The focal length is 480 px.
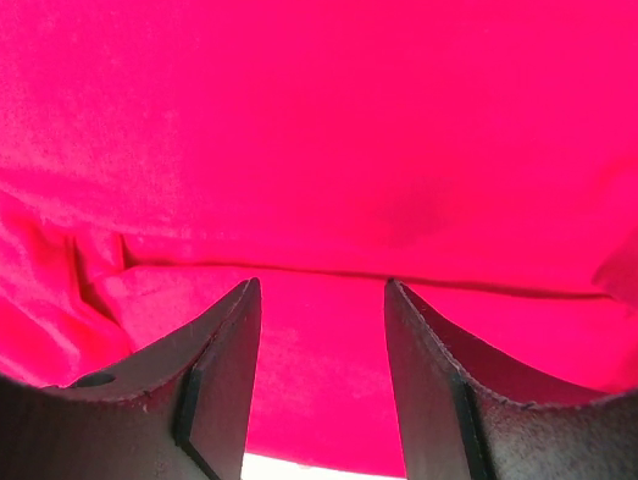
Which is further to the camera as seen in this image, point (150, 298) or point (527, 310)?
point (150, 298)

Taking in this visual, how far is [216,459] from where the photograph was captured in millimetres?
91

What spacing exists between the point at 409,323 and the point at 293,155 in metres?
0.082

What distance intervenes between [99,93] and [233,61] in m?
0.053

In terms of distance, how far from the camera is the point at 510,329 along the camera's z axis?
185 mm

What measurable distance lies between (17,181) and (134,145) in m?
0.055

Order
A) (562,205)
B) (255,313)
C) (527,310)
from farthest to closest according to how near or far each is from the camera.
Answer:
1. (527,310)
2. (562,205)
3. (255,313)

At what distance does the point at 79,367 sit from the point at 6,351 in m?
0.035

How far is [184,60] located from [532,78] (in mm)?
111

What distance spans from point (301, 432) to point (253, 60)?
17.5cm

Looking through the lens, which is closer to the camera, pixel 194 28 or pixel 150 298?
pixel 194 28

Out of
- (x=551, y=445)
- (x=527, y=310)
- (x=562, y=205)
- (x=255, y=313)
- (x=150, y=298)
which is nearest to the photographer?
(x=551, y=445)

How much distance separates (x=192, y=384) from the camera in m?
0.076

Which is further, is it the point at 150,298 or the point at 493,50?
the point at 150,298

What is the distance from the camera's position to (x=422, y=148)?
15.8 centimetres

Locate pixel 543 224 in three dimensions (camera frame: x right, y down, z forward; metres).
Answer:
(0.077, -0.005, 0.163)

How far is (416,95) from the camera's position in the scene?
0.150m

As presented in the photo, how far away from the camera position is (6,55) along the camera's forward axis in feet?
0.552

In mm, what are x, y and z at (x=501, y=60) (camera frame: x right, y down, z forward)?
(54, -53, 140)

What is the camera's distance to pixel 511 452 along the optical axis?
53mm

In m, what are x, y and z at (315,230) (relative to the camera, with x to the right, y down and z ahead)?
(-0.001, -0.004, 0.181)

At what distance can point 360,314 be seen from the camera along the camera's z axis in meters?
0.197

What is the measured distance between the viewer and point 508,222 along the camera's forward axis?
0.165 m
